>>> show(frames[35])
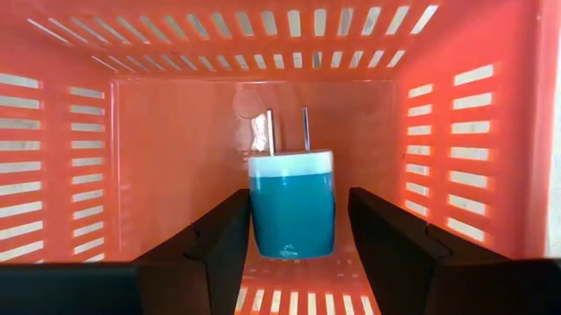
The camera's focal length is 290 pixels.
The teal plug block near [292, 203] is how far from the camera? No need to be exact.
9 cm.
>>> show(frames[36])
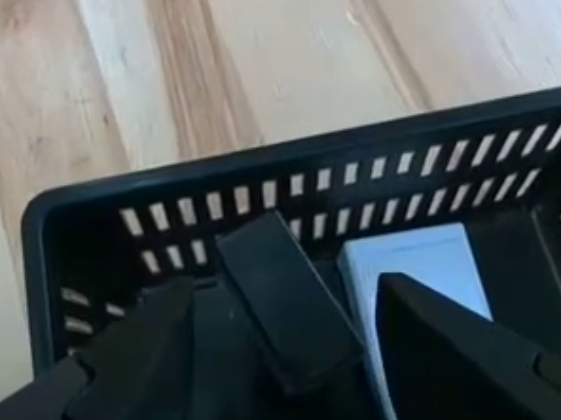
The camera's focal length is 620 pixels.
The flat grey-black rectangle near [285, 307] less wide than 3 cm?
Yes.
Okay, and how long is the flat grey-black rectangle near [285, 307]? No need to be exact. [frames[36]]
3 cm.
